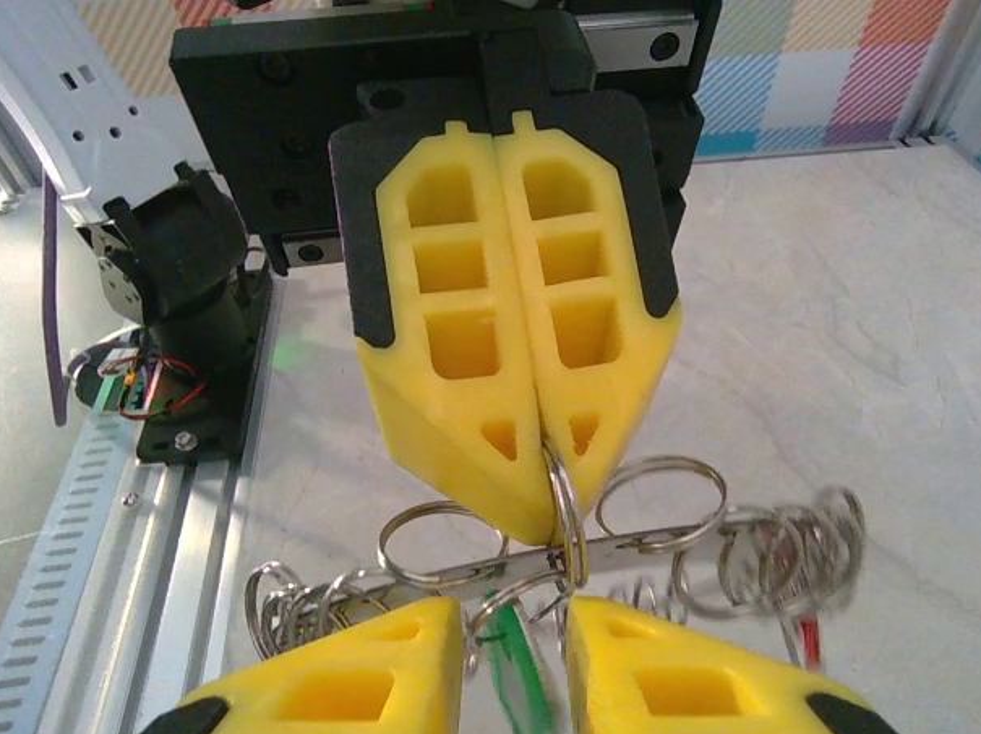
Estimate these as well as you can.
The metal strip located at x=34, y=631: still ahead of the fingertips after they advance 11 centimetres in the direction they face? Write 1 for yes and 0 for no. 1
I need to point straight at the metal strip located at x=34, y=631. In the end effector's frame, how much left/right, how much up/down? 26.7 centimetres left, then 20.5 centimetres down
